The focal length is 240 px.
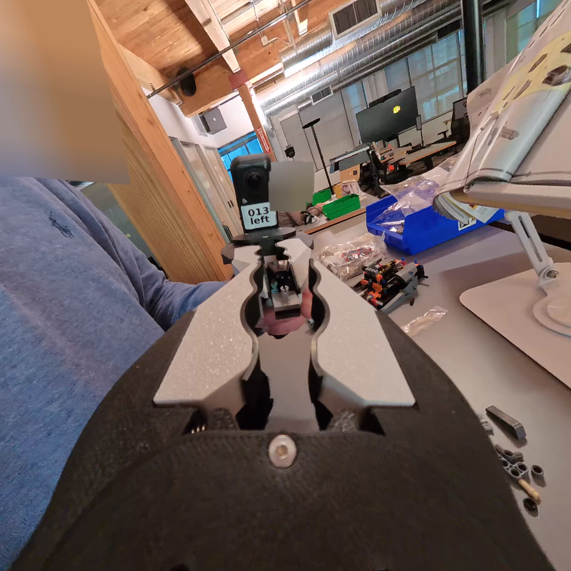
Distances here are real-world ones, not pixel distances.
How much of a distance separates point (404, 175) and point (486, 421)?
484.4 cm

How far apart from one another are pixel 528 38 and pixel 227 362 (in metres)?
8.68

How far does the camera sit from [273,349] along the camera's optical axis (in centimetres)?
47.5

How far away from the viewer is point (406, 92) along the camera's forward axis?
4.93 metres

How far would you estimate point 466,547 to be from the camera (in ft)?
0.13

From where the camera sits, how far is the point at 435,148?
3550 millimetres

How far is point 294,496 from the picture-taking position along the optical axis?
4.3 cm

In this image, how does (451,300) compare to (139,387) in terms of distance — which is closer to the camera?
(139,387)

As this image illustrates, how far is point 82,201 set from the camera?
1.038 feet

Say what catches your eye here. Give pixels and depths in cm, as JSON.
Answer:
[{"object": "book stand", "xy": [525, 296], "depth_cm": 34.3}, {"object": "partly built model", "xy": [389, 281], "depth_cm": 46.3}]

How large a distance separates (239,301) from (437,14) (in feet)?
22.30

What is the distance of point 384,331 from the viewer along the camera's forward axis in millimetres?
84

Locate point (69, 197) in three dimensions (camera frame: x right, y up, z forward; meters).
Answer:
(-0.268, 0.110, 0.296)

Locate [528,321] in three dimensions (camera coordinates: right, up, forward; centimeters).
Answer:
(31.3, -4.6, 30.8)

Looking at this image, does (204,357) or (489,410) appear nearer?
(204,357)

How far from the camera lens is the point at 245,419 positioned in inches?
13.52

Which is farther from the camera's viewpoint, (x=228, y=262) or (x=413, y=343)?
(x=228, y=262)

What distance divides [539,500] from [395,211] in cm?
64.0
